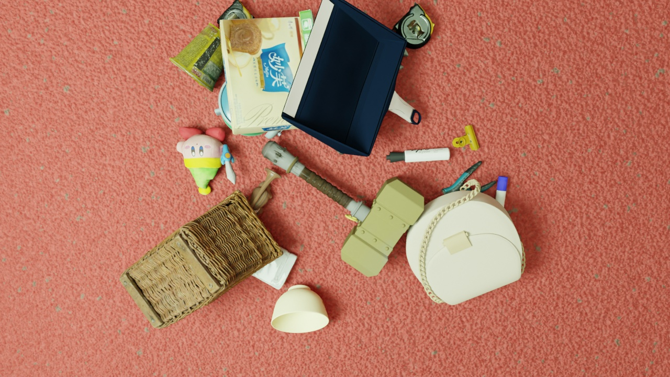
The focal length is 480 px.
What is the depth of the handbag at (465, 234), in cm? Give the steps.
Endpoints: (409, 265), (514, 225)
Real size ≈ 22.2 cm
Size in pixels = sqrt((514 - 409)^2 + (265 - 225)^2) = 112 px
Distance from the camera = focal length * real size / size in pixels = 480 * 22.2 / 112 = 95.1 cm
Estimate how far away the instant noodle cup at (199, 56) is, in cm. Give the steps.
Endpoints: (218, 28), (184, 71)
Real size ≈ 11.0 cm
Size in pixels = sqrt((218 - 184)^2 + (71 - 28)^2) = 55 px
Distance from the camera = focal length * real size / size in pixels = 480 * 11.0 / 55 = 96.0 cm
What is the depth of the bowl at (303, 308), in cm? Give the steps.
Endpoints: (270, 321), (329, 321)
Real size ≈ 12.1 cm
Size in pixels = 329 - 270 = 59 px
Distance from the camera = focal length * real size / size in pixels = 480 * 12.1 / 59 = 98.4 cm
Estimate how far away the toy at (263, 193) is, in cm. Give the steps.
Endpoints: (274, 171), (253, 210)
Real size ≈ 9.2 cm
Size in pixels = sqrt((274 - 253)^2 + (210 - 171)^2) = 44 px
Distance from the camera = focal length * real size / size in pixels = 480 * 9.2 / 44 = 100.4 cm
